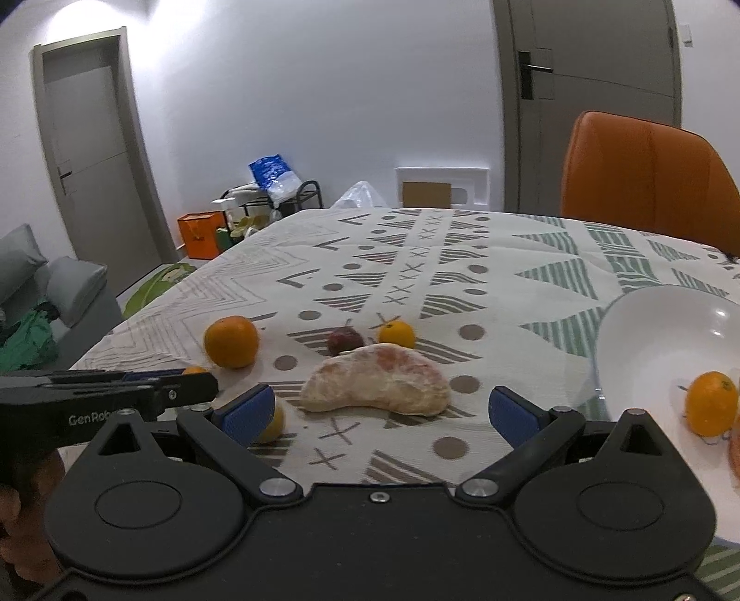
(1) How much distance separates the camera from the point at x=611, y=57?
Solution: 96cm, roughly.
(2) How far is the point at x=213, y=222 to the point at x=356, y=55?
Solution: Looks like 147cm.
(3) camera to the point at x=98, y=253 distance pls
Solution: Maybe 191cm.
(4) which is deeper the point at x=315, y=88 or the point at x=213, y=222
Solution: The point at x=213, y=222.
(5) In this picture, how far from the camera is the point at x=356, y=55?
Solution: It's about 141cm away.
